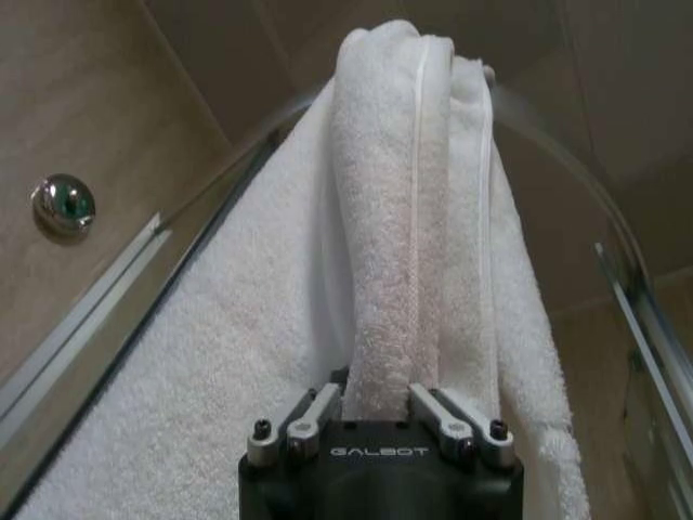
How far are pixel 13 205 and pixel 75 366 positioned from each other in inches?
9.41

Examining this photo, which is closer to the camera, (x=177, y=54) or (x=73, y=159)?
(x=73, y=159)

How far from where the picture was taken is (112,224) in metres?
0.740

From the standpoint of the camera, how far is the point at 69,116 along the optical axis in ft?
2.370

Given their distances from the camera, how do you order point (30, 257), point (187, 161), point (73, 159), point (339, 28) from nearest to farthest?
point (30, 257), point (73, 159), point (339, 28), point (187, 161)

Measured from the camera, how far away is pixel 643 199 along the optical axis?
0.863 meters

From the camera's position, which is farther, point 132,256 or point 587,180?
point 132,256

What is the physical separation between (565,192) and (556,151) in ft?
1.419

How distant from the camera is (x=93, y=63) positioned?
0.791 m

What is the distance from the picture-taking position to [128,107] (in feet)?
2.754

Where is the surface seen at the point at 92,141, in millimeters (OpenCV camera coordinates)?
(-558, -198, 750)

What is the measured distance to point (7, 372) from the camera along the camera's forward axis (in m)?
0.546

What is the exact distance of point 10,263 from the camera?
0.582 meters

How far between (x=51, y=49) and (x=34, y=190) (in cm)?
25.0

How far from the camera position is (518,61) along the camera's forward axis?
0.785 meters

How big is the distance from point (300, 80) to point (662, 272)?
3.402ft

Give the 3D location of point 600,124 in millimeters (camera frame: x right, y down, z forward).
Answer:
(580, -243, 809)

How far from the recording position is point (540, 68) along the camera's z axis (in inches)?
30.84

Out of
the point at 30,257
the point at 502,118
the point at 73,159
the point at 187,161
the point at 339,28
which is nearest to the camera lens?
the point at 502,118

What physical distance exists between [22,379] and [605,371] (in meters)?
1.250

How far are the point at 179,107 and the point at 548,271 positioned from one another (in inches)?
43.38

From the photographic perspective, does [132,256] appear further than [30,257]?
Yes

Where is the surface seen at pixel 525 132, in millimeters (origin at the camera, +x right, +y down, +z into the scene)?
(258, -144, 515)
